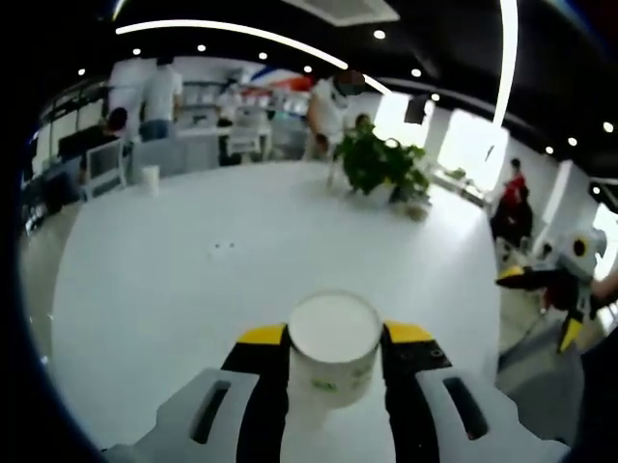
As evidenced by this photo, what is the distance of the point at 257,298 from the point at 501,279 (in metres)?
0.364

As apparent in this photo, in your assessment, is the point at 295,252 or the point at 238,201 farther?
the point at 238,201

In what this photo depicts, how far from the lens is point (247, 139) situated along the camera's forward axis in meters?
2.372

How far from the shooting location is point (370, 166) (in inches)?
26.18

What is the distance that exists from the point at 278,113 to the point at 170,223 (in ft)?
14.212

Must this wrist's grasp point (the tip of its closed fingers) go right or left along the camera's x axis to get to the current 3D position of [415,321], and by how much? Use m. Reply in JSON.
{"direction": "right", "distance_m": 0.158}

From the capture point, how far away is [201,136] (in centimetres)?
74.1

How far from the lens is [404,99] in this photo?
4.123 metres

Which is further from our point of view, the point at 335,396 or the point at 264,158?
the point at 264,158

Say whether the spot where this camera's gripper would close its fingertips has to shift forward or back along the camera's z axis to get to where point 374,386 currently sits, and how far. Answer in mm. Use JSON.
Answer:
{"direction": "forward", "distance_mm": 94}

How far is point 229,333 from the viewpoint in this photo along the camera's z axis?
0.240 m

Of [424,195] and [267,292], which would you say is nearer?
[267,292]

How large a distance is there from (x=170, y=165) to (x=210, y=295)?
2.516ft

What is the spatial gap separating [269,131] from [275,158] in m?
1.018

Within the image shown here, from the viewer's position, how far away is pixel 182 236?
0.381 meters

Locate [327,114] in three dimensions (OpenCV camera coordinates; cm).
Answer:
(-2.2, -91.0, 132.4)

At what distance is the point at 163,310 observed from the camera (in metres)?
0.226

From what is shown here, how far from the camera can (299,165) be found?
1.110 metres

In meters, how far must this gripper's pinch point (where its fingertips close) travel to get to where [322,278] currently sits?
0.262

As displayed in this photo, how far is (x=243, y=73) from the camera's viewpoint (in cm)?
329.6

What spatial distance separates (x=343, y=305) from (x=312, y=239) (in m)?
0.378

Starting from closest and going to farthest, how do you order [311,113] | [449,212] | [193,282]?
1. [193,282]
2. [449,212]
3. [311,113]

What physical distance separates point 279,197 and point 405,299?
19.75 inches

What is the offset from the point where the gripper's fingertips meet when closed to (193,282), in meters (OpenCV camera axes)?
(-0.235, 0.027, 0.168)

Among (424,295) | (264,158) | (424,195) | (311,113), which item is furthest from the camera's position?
(264,158)

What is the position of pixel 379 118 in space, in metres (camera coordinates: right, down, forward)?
(1.301, -3.165, 4.683)

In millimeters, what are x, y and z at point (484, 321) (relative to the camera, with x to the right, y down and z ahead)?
(357, 196, 349)
